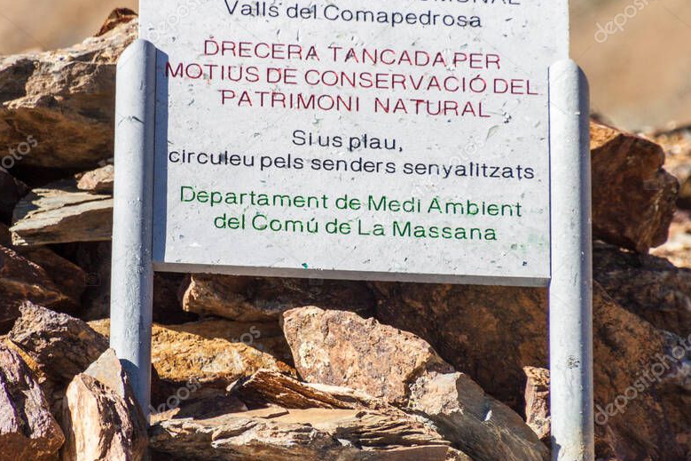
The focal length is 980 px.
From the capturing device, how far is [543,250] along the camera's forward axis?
4614mm

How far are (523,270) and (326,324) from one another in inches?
40.3

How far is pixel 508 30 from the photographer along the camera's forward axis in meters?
4.80

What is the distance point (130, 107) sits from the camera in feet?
15.1

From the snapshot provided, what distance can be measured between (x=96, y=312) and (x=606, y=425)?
9.43 feet

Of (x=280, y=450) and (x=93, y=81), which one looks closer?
(x=280, y=450)

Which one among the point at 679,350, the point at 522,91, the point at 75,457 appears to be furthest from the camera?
the point at 679,350

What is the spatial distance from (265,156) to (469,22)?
121cm

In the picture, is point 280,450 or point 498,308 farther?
point 498,308

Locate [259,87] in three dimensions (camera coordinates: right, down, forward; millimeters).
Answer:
(-408, -678, 4675)

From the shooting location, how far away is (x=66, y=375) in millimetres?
4566

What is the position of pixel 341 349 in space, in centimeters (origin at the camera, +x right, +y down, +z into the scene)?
(-2, 59, 483)

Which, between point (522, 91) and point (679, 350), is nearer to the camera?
point (522, 91)

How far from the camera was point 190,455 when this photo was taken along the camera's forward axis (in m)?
4.24

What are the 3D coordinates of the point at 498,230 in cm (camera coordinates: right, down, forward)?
(72, 0, 461)

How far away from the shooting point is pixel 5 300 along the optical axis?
5.08m

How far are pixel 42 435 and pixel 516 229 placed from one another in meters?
2.28

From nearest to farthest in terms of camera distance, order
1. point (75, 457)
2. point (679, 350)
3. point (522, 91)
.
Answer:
point (75, 457)
point (522, 91)
point (679, 350)

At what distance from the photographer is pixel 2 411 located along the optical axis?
13.2ft

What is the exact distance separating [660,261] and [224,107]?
313cm

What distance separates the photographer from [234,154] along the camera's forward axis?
15.1 feet

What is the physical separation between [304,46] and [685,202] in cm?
1225

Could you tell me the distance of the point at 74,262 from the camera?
5.76 metres
